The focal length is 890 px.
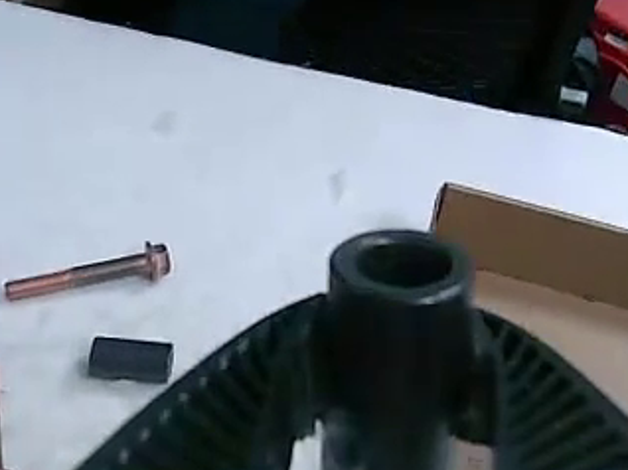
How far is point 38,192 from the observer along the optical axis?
464mm

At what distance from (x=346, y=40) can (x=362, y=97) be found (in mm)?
124

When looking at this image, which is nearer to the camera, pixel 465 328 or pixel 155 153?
pixel 465 328

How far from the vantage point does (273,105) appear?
1.770 ft

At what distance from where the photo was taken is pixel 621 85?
3.740ft

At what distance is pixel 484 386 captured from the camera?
0.394ft

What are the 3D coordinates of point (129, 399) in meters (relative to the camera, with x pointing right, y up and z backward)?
(-0.076, -0.068, -0.387)

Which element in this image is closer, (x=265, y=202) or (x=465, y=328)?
(x=465, y=328)

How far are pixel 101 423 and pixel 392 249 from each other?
27.3 cm

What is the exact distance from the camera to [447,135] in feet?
1.751

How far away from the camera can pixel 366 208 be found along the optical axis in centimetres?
47.9

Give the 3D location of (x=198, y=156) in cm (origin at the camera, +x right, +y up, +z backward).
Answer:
(-6.3, 4.3, -49.7)

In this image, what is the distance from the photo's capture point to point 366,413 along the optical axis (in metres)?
0.126

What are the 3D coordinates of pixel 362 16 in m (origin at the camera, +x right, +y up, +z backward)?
(0.035, 0.161, -0.648)

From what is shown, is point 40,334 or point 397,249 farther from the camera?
point 40,334

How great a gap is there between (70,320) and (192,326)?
5.4cm

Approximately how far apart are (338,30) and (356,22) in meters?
0.015

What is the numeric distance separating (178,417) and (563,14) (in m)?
0.624

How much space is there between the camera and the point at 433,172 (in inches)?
19.98

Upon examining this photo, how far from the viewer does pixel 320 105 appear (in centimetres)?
54.4
